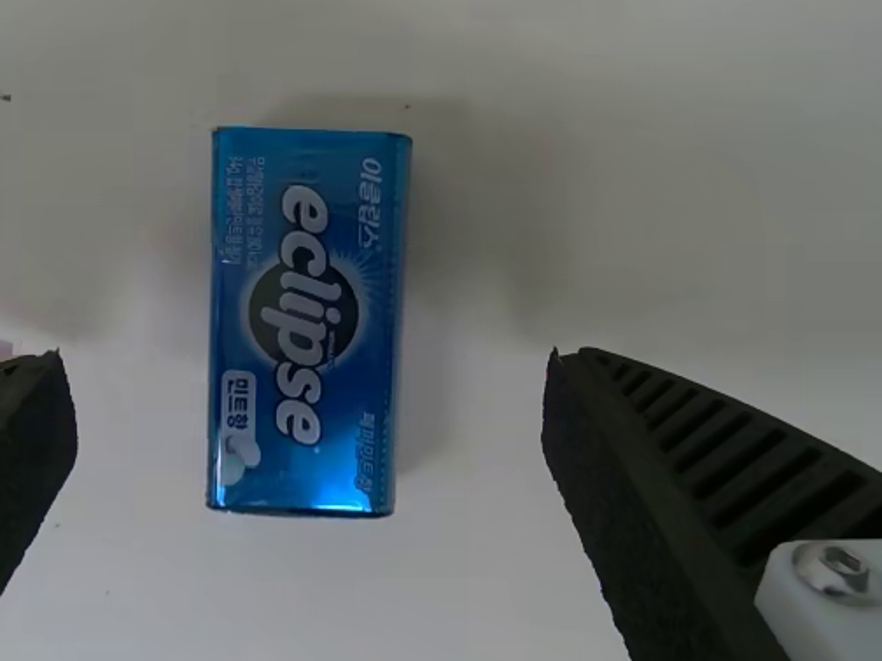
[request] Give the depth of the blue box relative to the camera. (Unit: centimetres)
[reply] 12.9 cm.
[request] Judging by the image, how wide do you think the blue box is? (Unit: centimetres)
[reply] About 3.6 cm across.
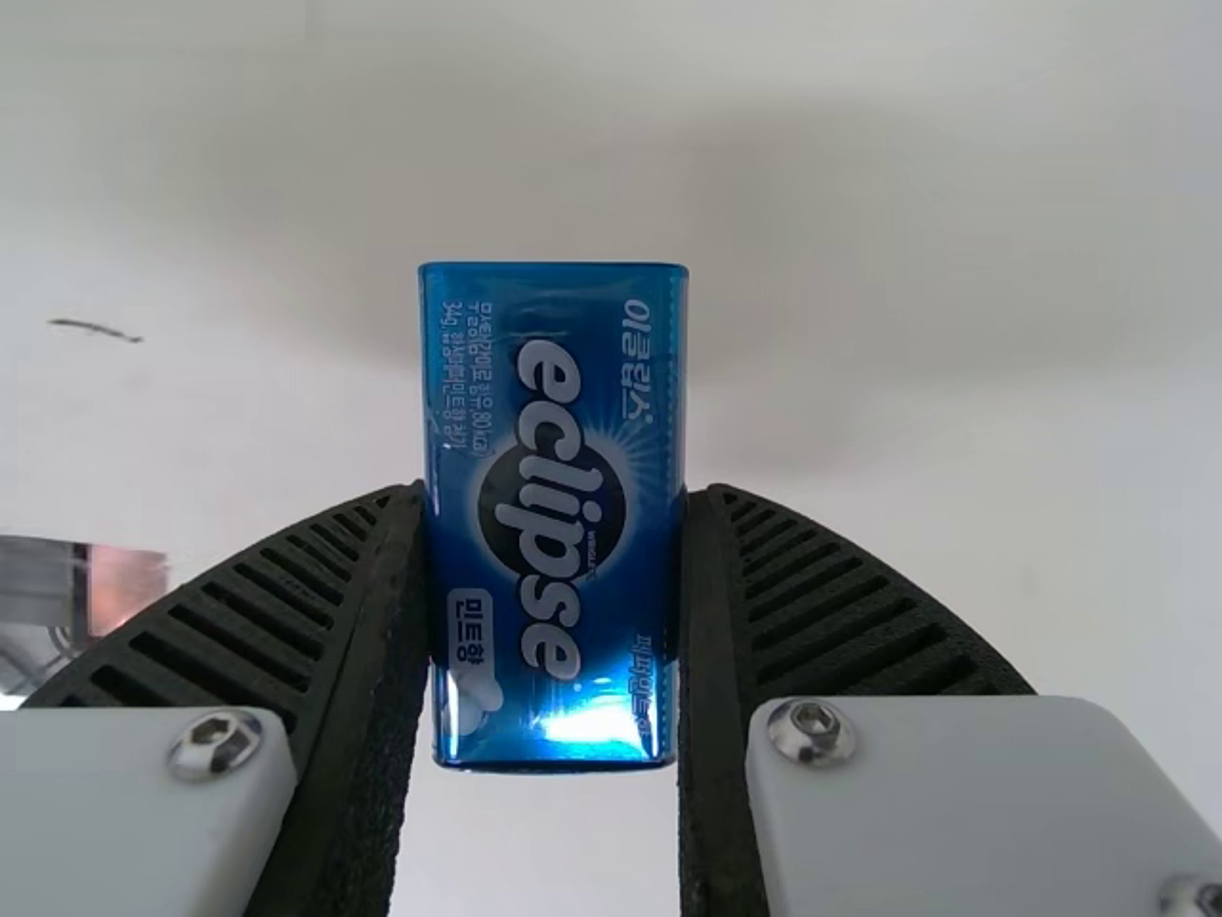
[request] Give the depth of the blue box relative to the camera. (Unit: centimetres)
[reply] 10.1 cm.
